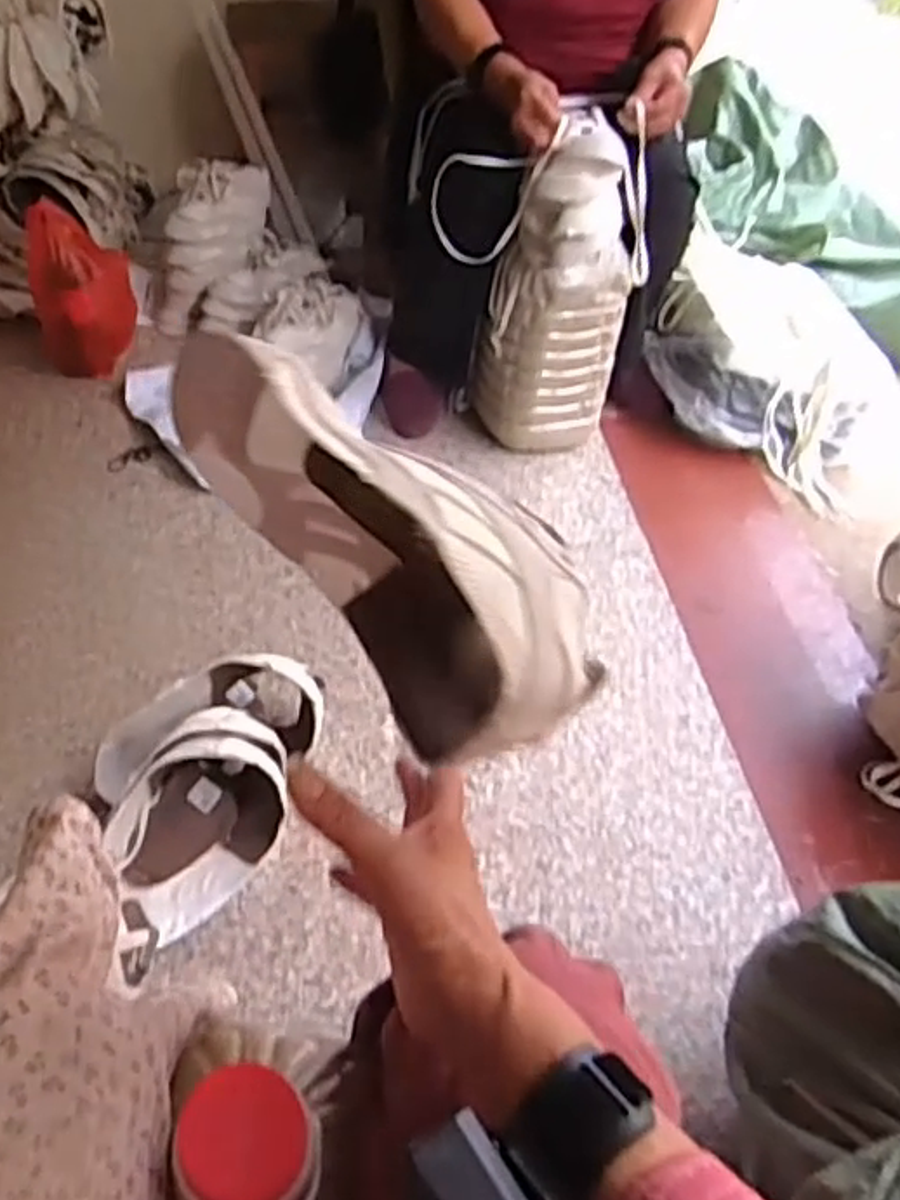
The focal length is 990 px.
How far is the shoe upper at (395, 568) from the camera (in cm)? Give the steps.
Opposite edges: (201, 330), (523, 746)
True size ≈ 24.1 cm
Apparent size = √((523 - 201)² + (746 - 330)²) = 526 px
Distance = focal length · true size / apparent size = 990 · 24.1 / 526 = 45.4 cm
